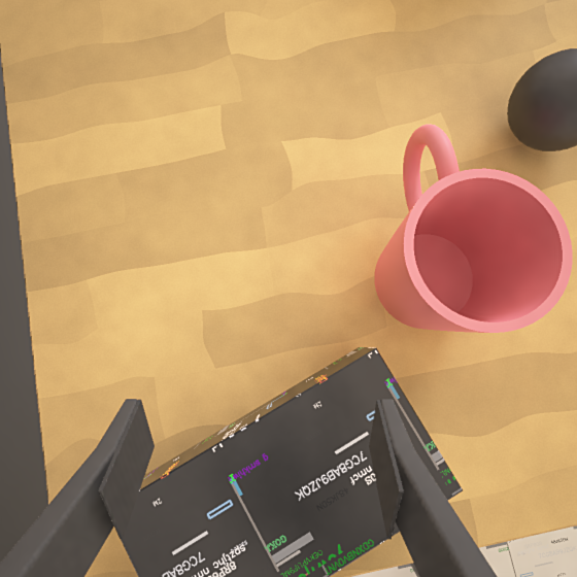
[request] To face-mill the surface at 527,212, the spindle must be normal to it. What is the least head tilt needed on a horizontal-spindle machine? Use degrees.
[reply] 3
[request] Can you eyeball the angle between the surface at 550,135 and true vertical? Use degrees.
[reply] 11
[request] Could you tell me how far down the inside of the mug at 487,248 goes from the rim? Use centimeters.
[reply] 7.4
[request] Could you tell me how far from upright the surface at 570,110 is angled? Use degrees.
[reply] 42
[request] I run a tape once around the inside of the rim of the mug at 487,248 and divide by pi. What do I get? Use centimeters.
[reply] 6.5
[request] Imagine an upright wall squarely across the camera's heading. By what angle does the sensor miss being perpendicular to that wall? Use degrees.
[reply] 8
